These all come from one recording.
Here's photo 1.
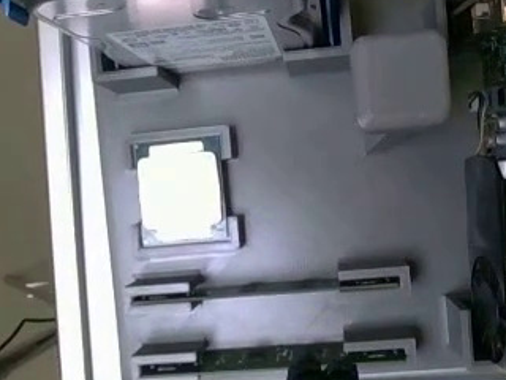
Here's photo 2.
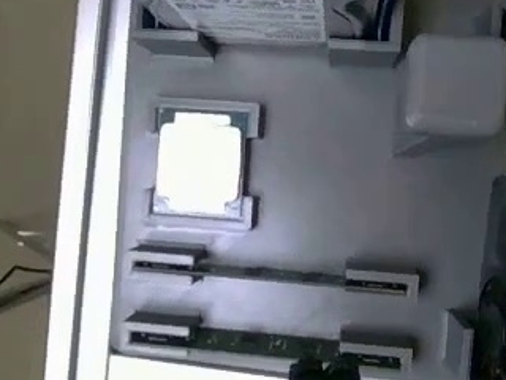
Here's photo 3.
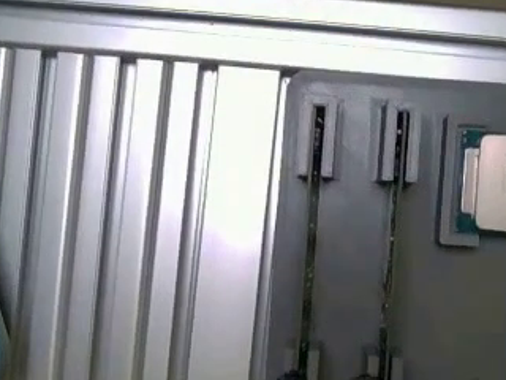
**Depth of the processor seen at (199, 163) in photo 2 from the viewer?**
~314 mm

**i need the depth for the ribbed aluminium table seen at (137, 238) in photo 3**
~304 mm

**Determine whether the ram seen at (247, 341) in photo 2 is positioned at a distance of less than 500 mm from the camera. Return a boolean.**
true

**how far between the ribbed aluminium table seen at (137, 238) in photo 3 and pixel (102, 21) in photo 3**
~109 mm

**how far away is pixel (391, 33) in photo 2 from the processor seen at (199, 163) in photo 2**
~111 mm

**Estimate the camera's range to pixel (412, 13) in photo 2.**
~312 mm

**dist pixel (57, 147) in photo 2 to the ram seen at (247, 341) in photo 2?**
~1032 mm

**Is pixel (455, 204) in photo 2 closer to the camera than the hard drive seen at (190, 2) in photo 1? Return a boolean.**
false

